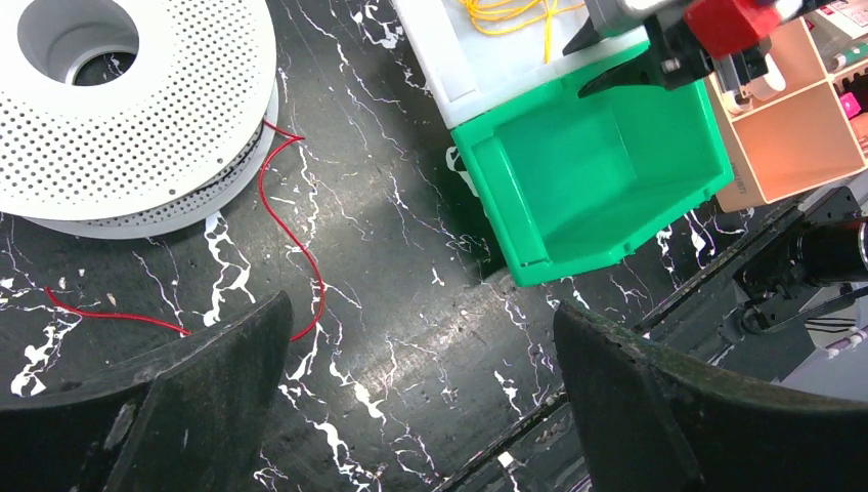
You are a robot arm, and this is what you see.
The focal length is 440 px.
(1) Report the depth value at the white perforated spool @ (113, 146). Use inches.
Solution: approx. 9.1 inches
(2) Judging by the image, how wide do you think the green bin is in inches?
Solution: approx. 4.7 inches
